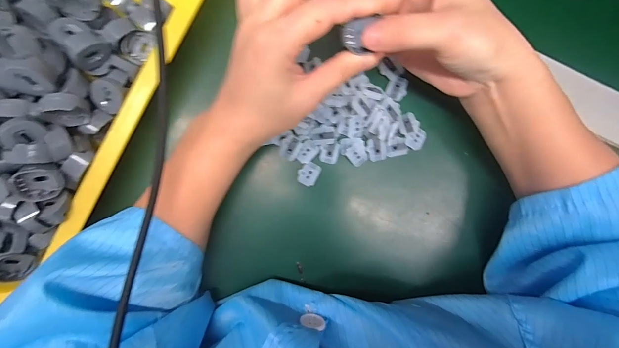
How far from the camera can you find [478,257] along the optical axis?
28.8 cm

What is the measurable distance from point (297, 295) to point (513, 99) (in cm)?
22.3

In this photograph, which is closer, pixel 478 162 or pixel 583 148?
pixel 583 148

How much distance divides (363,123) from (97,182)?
223 mm

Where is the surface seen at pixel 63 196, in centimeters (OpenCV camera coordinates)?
(-18.9, 1.8, 23.0)

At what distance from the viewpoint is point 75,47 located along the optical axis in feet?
0.73

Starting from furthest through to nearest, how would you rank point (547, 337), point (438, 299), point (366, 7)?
point (438, 299)
point (547, 337)
point (366, 7)

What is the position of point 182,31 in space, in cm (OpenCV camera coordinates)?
(-10.1, -11.3, 23.8)

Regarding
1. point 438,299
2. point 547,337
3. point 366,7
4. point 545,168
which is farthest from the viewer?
point 438,299

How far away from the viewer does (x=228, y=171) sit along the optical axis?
223 millimetres

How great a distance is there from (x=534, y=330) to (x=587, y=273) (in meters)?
0.05

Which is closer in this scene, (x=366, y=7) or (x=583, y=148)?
(x=366, y=7)

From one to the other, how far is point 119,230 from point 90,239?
0.058 feet

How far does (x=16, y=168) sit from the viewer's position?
0.21 metres

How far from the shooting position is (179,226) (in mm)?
214

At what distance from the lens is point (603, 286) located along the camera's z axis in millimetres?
197

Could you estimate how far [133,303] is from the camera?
0.675 feet

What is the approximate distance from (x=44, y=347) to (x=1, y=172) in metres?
0.12

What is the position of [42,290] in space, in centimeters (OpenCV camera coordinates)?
(-14.9, 6.5, 16.8)

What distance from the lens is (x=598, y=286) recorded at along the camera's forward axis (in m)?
0.20

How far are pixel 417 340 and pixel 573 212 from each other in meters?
0.15

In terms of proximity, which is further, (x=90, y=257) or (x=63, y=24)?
(x=63, y=24)

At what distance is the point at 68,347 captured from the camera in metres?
0.19
